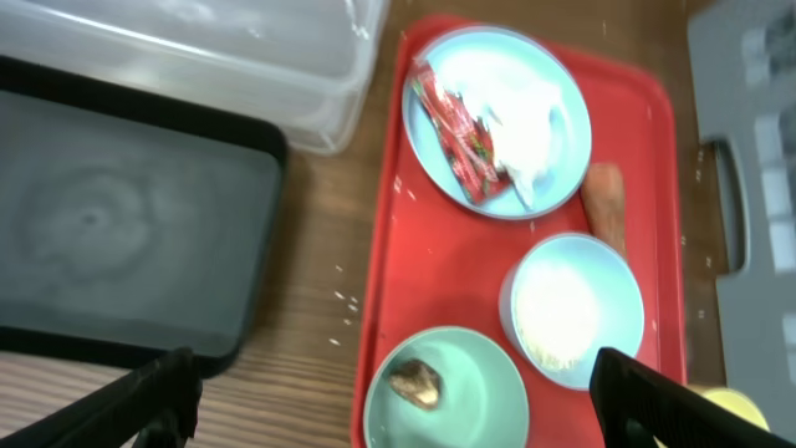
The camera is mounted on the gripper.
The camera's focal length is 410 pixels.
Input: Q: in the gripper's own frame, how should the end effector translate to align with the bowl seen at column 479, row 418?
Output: 0.065 m to the right and 0.208 m down in the tool frame.
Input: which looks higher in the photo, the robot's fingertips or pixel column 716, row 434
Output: The robot's fingertips are higher in the photo.
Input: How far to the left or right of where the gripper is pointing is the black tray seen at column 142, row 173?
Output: Roughly 0.198 m to the left for the black tray.
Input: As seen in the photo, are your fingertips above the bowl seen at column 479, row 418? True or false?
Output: True.
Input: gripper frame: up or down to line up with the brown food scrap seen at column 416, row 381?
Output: In the gripper's own frame, the vertical direction toward the brown food scrap seen at column 416, row 381 is down.
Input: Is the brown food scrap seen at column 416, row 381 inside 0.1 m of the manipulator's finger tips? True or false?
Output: False.
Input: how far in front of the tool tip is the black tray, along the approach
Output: About 0.224 m.
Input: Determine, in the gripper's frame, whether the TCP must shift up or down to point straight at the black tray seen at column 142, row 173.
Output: To aim directly at the black tray seen at column 142, row 173, the end effector must shift, in its own frame, down.
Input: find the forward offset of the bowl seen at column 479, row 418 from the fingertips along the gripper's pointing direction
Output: About 0.150 m.
